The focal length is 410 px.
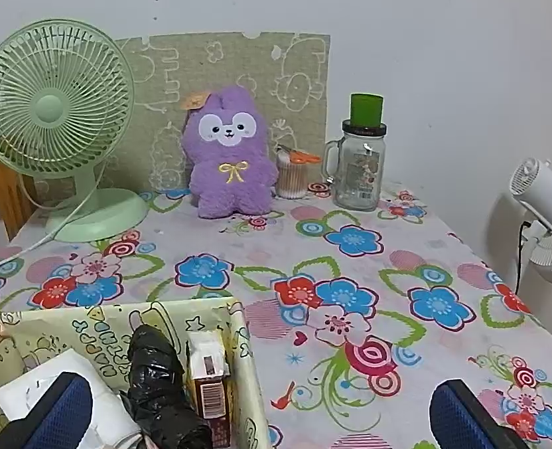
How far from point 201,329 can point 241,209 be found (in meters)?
0.37

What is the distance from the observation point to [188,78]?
672 millimetres

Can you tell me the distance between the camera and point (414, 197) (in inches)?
28.93

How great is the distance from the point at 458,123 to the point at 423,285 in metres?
0.47

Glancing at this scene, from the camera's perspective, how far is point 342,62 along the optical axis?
2.309 feet

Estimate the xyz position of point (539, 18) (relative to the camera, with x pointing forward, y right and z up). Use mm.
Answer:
(704, 601, 482)

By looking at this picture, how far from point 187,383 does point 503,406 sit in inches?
10.89

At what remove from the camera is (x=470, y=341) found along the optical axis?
1.264 ft

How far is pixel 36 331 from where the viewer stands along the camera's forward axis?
26.2cm

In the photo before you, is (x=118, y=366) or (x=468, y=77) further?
(x=468, y=77)

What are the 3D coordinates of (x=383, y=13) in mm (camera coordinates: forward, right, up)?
(672, 202, 395)

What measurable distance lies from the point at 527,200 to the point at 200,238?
0.65m

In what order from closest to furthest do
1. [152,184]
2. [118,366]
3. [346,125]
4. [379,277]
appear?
[118,366] → [379,277] → [346,125] → [152,184]

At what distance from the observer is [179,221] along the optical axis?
626mm

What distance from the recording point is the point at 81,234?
565 mm

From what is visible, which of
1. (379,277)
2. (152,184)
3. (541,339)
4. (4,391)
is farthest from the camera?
(152,184)

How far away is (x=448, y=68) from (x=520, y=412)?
0.67 m

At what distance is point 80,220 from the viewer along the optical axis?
58.3 cm

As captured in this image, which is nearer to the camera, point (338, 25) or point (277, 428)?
point (277, 428)

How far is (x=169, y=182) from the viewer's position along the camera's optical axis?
2.448 ft

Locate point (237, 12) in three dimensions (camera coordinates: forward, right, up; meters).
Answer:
(0.636, -0.063, 0.367)

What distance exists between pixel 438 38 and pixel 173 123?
1.767ft

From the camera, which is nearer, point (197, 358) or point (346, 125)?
point (197, 358)
